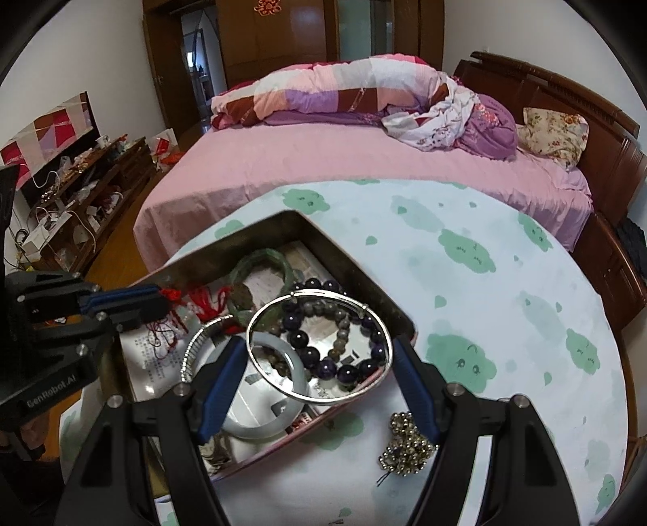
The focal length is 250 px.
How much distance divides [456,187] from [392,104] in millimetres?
746

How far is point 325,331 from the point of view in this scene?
0.605ft

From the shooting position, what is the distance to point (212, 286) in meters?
0.208

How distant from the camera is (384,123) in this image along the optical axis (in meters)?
0.808

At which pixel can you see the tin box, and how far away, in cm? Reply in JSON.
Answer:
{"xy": [347, 263], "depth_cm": 17.7}

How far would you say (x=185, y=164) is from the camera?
0.784 m

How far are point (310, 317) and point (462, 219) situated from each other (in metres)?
0.212

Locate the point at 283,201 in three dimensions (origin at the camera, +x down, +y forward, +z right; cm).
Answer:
(-8.8, 28.2, -3.8)

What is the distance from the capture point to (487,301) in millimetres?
187

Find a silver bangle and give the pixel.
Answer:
(366, 388)

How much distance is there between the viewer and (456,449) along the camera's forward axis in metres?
0.044

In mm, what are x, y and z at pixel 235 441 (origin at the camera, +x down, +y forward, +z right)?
(110, 132, -53)

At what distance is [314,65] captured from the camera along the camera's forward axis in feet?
2.747

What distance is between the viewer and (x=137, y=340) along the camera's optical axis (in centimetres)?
16.8

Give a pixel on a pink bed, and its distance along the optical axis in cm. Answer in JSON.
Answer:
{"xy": [357, 151], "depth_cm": 71.2}

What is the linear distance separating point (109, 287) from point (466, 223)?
1523mm

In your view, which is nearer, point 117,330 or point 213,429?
point 213,429

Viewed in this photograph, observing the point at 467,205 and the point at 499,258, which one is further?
the point at 467,205

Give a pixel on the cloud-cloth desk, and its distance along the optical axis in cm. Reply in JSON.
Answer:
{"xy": [505, 307], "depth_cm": 18.1}

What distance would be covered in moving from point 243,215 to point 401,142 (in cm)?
75.6

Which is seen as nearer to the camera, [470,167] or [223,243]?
[223,243]
